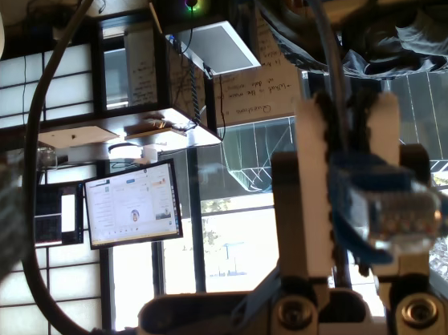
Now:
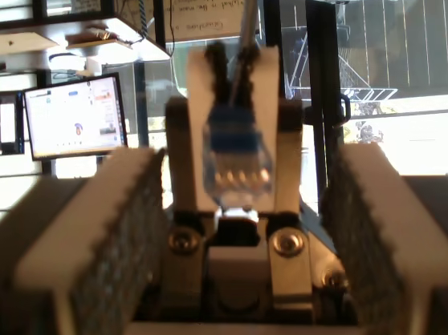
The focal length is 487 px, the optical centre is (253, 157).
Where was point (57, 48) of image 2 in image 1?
[116, 139]
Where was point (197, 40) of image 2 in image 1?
[246, 123]
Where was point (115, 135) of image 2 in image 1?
[170, 219]
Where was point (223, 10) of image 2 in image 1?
[270, 93]
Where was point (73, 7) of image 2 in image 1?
[130, 101]
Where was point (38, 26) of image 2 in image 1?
[98, 119]
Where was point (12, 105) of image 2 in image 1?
[73, 195]
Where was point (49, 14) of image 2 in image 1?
[108, 108]
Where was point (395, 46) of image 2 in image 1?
[445, 118]
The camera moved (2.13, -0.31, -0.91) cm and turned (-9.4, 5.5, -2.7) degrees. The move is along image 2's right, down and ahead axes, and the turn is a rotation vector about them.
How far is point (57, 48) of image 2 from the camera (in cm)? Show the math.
Match in image 1: (116, 139)
Lens distortion: small
With the camera's turn undone = (116, 139) rotated by (9.4, -5.5, 2.7) degrees = (63, 48)
Parallax in x = 63 - 57 = 6 px, too small to triangulate
Depth: about 188.7 cm
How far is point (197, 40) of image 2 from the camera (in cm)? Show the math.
Match in image 1: (246, 123)
Lens distortion: small
With the camera's turn undone = (246, 123) rotated by (9.4, -5.5, 2.7) degrees = (202, 39)
Parallax in x = 202 - 197 = 5 px, too small to triangulate
Depth: about 233.3 cm
